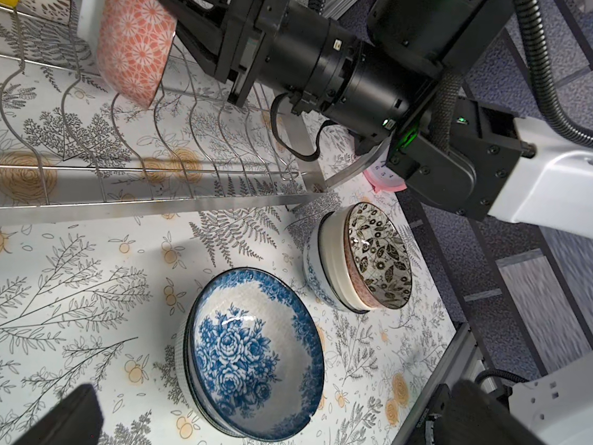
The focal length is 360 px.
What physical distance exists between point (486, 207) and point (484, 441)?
0.641 ft

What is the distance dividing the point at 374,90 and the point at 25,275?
10.54 inches

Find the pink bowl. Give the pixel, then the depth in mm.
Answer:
(130, 44), 222 mm

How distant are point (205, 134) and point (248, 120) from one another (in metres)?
0.09

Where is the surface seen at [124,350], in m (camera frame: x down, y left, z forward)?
(0.091, 0.133, 0.272)

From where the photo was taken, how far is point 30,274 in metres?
0.24

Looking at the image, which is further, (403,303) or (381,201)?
(381,201)

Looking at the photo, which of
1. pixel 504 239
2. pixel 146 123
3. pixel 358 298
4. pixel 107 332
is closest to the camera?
pixel 107 332

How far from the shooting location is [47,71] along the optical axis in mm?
290

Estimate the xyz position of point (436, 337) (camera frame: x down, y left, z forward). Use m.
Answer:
(0.186, -0.243, 0.664)

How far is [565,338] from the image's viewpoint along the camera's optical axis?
70.3 cm

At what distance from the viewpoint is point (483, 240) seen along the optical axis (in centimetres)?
75.6

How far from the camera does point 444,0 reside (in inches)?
7.85

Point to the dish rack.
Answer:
(87,204)

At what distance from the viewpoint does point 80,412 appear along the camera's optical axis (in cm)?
8.9

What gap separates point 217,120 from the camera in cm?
43.1

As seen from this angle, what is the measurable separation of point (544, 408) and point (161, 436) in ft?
1.27

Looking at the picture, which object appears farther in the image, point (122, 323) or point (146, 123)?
point (146, 123)

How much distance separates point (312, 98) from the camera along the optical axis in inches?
9.43
